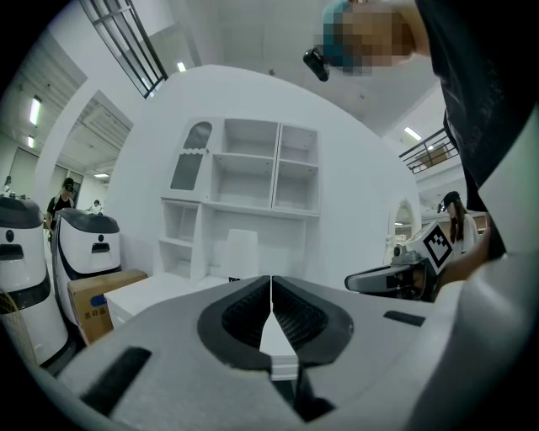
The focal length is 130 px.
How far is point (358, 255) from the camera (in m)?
0.942
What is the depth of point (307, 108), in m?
1.108
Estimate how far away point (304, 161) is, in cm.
102.1
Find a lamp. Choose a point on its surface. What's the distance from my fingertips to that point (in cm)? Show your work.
Where the fingertips would meet: at (279, 273), depth ≈ 11.0 cm
Lamp: at (241, 251), depth ≈ 43.9 cm
Ahead = object depth − fingertip depth = 43.9 − 11.0 = 32.9 cm
Right of the fingertips ≈ -11.3 cm
Down from the fingertips ≈ 7.7 cm
Straight-line distance = √(ahead² + right² + down²) = √(32.9² + (-11.3)² + 7.7²) = 35.6 cm
